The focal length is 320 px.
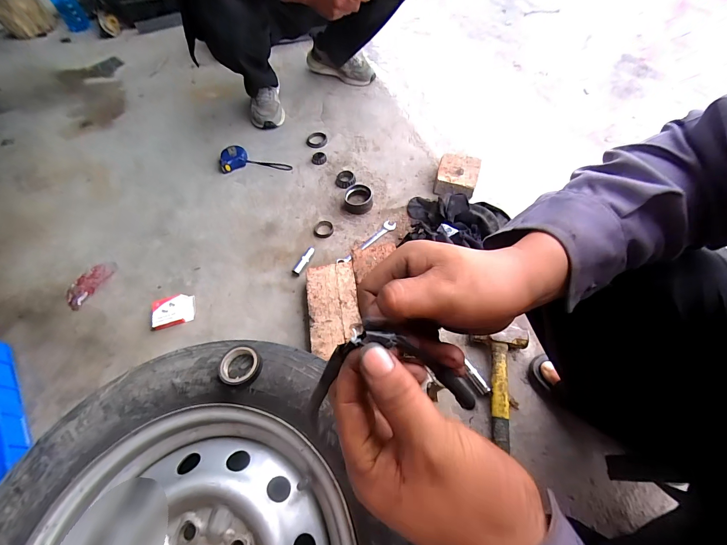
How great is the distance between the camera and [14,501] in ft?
1.319

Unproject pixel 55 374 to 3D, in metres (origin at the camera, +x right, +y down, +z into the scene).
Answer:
(-0.672, 0.222, 0.700)

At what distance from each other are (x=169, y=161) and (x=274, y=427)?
0.966 metres

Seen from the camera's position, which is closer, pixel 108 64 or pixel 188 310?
pixel 188 310

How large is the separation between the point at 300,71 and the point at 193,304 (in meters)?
0.974

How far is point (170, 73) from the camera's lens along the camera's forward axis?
134.1cm

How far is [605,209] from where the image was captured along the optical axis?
0.794 ft

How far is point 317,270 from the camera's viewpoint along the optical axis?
744mm

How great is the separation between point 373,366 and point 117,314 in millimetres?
833

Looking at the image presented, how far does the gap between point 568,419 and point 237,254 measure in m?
0.814

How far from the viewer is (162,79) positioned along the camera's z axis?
4.319 feet

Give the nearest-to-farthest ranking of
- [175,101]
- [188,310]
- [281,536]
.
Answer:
[281,536] → [188,310] → [175,101]

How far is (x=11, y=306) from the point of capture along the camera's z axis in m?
0.790

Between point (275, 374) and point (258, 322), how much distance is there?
303 mm

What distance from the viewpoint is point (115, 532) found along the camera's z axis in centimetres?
42.2

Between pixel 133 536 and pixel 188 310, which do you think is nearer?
pixel 133 536

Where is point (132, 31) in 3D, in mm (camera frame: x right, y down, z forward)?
(-1137, -1188, 1580)

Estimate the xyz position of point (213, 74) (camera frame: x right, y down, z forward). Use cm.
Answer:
(-58.6, -77.0, 125.2)

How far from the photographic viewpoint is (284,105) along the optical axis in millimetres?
1195

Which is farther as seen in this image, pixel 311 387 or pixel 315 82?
pixel 315 82

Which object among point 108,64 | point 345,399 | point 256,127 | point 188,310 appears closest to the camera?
point 345,399

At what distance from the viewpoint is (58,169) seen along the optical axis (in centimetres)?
103.7

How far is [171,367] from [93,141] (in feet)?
3.524
